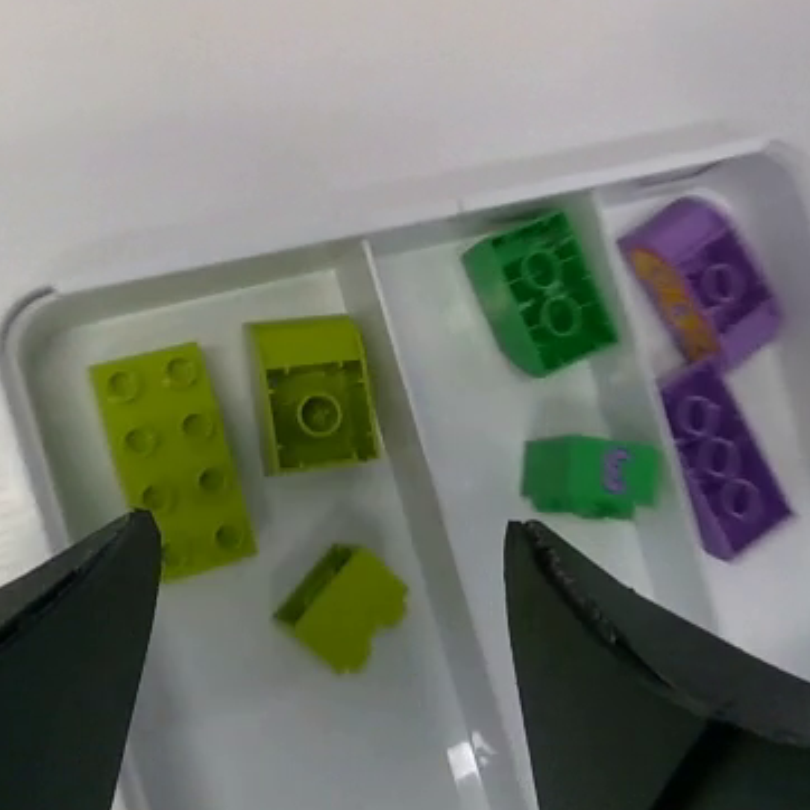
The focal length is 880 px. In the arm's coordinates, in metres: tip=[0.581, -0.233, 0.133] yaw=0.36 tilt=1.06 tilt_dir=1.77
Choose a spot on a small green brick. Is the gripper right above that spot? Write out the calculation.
Small green brick: pixel (582, 477)
Spot straight below the gripper: (242, 543)
Error right in the image ≈ 0.101 m
Error up in the image ≈ 0.022 m
Image right, in the arm's axes = (cos(yaw), sin(yaw)) = (cos(0.36), sin(0.36)) = (0.936, 0.352)
Image up, in the arm's axes = (-sin(yaw), cos(yaw)) = (-0.352, 0.936)
Move = error right * image right + error up * image up = 0.101 * (0.936, 0.352) + 0.022 * (-0.352, 0.936) = (0.087, 0.056) m
Target = tip + move = (0.581, -0.233) + (0.087, 0.056) = (0.668, -0.177) m
Length of the move = sqrt(0.087^2 + 0.056^2) = 0.103 m
Lined up (within 0.02 m)? 0.103 >= 0.02, so no
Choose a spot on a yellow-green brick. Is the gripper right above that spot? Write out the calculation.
Yellow-green brick: pixel (175, 468)
Spot straight below the gripper: (242, 543)
Error right in the image ≈ -0.019 m
Error up in the image ≈ 0.020 m
Image right, in the arm's axes = (cos(yaw), sin(yaw)) = (cos(0.36), sin(0.36)) = (0.936, 0.352)
Image up, in the arm's axes = (-sin(yaw), cos(yaw)) = (-0.352, 0.936)
Move = error right * image right + error up * image up = -0.019 * (0.936, 0.352) + 0.020 * (-0.352, 0.936) = (-0.025, 0.012) m
Target = tip + move = (0.581, -0.233) + (-0.025, 0.012) = (0.556, -0.221) m
Length of the move = sqrt((-0.025)^2 + 0.012^2) = 0.028 m
Lined up (within 0.02 m)? 0.028 >= 0.02, so no
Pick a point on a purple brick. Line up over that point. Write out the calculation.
Purple brick: pixel (737, 500)
Spot straight below the gripper: (242, 543)
Error right in the image ≈ 0.167 m
Error up in the image ≈ 0.017 m
Image right, in the arm's axes = (cos(yaw), sin(yaw)) = (cos(0.36), sin(0.36)) = (0.936, 0.352)
Image up, in the arm's axes = (-sin(yaw), cos(yaw)) = (-0.352, 0.936)
Move = error right * image right + error up * image up = 0.167 * (0.936, 0.352) + 0.017 * (-0.352, 0.936) = (0.150, 0.075) m
Target = tip + move = (0.581, -0.233) + (0.150, 0.075) = (0.731, -0.158) m
Length of the move = sqrt(0.150^2 + 0.075^2) = 0.168 m
Lined up before moving (within 0.02 m)? 0.168 >= 0.02, so no
